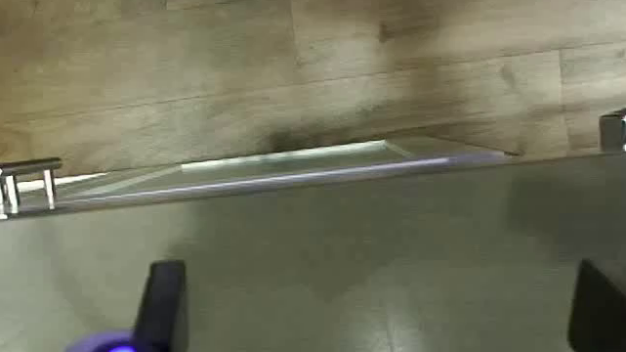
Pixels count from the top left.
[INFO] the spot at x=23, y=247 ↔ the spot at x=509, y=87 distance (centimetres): 99.9
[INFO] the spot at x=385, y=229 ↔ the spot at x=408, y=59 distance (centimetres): 92.1
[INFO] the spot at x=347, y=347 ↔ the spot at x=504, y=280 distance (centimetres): 7.3
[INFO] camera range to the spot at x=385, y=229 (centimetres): 31.1
